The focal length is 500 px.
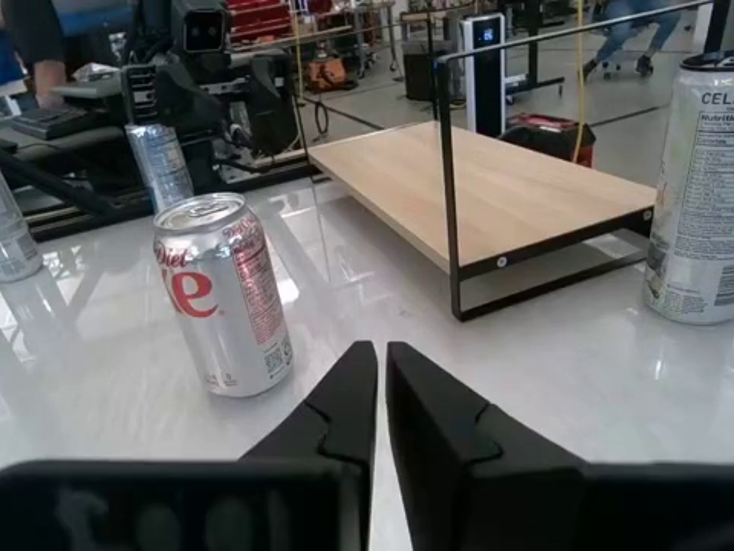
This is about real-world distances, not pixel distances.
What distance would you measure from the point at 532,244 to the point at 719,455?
0.170 metres

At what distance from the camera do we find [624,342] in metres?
0.329

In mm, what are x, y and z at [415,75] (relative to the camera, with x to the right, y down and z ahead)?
(429, -1820, 4540)

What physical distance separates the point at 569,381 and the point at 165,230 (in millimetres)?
252

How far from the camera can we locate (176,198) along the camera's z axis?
0.573 metres

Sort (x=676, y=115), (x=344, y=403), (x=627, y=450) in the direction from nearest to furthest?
1. (x=344, y=403)
2. (x=627, y=450)
3. (x=676, y=115)

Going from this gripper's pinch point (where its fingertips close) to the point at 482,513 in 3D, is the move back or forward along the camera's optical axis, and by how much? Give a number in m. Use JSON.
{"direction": "back", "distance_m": 0.055}

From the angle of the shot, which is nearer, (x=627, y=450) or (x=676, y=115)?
(x=627, y=450)

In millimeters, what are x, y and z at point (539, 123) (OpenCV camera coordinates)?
(835, -744, 2470)

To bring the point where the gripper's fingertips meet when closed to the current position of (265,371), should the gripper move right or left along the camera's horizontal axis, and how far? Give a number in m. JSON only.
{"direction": "left", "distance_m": 0.070}

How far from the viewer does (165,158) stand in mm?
547

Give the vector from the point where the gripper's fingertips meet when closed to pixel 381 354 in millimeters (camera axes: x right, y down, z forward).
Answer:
(6, 36, 235)

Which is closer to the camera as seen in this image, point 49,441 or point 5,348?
point 49,441

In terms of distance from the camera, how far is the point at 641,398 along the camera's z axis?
0.936 feet

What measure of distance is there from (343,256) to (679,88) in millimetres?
295

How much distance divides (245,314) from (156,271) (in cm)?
26.4

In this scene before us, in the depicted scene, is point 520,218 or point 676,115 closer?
point 676,115

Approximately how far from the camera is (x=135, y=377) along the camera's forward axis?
353mm

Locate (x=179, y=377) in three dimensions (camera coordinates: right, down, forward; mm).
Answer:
(-136, 74, 349)

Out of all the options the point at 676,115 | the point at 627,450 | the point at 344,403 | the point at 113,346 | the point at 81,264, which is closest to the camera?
the point at 344,403

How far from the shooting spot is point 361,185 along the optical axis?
52.0 centimetres

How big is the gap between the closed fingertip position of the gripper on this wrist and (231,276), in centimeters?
18.8

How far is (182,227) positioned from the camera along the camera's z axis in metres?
0.268

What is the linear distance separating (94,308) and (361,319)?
26.5 cm

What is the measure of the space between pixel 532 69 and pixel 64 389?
189.89 inches

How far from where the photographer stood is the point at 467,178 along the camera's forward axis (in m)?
0.504

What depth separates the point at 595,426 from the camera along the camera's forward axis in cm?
27.1
